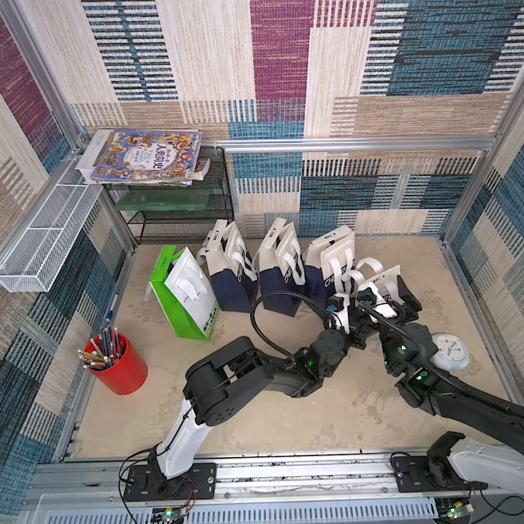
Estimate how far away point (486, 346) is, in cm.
97.9
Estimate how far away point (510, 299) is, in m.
0.952
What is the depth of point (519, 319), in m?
0.919
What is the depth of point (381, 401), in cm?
86.3
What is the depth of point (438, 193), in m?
1.137
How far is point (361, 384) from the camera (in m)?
0.890
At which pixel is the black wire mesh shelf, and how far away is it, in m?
(151, 213), 1.159 m
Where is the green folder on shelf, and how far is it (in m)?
(149, 199), 1.003 m
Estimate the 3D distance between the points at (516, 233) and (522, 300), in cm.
18.6
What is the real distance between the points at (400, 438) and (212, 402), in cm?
53.8
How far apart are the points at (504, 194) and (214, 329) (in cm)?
93.9
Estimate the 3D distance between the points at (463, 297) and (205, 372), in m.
0.910
